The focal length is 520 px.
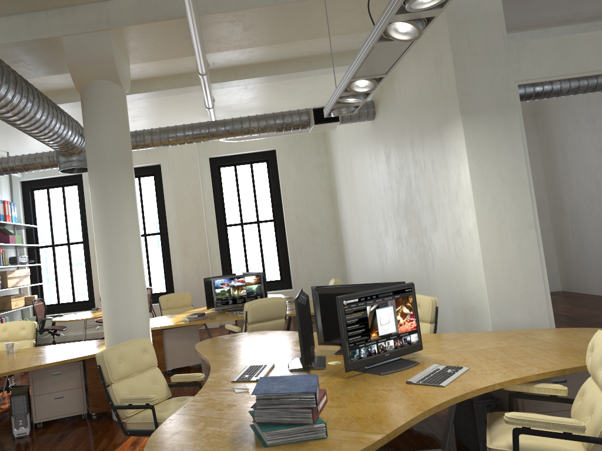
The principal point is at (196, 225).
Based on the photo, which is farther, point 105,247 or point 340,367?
point 105,247

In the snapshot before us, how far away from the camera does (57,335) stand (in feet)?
34.3

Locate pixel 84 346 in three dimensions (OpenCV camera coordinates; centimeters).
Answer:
(-134, 145, 626)

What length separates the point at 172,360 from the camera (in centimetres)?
760

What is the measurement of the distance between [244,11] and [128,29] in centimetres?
123

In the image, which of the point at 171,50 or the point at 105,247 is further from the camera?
the point at 171,50

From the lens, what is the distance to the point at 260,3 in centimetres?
536

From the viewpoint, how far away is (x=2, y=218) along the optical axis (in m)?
10.8

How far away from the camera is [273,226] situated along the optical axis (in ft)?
65.9

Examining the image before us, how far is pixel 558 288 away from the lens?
1155 cm

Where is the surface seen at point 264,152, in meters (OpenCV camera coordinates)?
(1.62, -1.73, 12.39)

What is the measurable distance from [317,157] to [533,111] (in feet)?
16.2

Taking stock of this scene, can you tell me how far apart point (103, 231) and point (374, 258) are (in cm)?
534

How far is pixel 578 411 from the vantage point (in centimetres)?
282

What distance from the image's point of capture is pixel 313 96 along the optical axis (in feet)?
32.5

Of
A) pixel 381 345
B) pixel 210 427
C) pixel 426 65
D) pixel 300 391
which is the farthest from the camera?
pixel 426 65

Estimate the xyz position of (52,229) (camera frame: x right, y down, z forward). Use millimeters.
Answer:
(-3548, 108, 12823)

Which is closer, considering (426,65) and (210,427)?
(210,427)

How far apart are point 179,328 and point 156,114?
4.33m

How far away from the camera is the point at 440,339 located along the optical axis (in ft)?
14.4

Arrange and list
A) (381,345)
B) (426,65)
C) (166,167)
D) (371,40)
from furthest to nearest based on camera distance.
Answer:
(166,167) > (426,65) > (381,345) > (371,40)

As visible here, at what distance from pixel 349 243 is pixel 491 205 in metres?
5.84

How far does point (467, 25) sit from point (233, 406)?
445 cm
